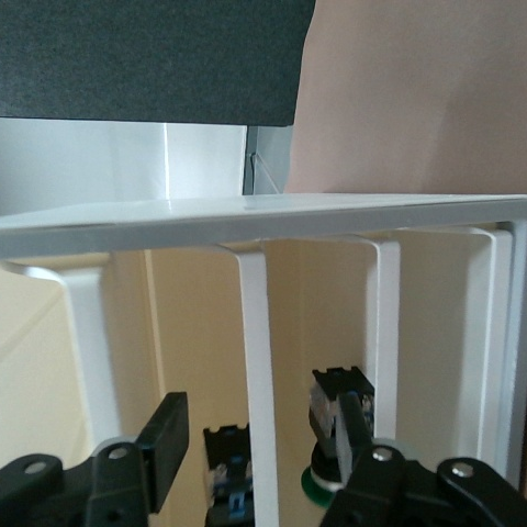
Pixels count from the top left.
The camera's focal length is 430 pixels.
Operator: Robot, how far forward along the approach axis is the white drawer seen at (x=259, y=362) from your fingertips (m)? Round it. Format: JSON
Robot: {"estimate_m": 0.03}
Operator: Would the tool's pointing direction hit within 0.039 m of the white drawer seen at (x=259, y=362)? Format: JSON
Robot: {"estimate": true}
